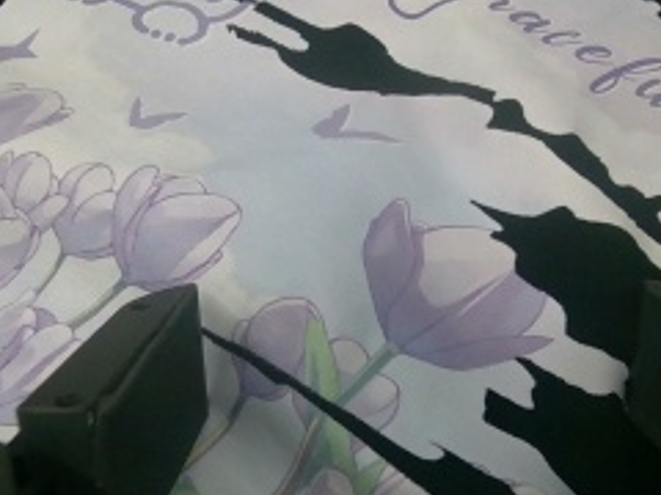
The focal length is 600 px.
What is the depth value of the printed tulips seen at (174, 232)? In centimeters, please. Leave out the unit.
12.3
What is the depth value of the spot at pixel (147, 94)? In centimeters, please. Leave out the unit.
15.5
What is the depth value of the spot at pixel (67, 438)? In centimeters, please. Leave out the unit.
6.5
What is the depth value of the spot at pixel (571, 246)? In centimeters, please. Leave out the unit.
11.3
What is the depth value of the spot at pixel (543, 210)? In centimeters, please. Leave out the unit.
11.9
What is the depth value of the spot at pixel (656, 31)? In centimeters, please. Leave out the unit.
14.8
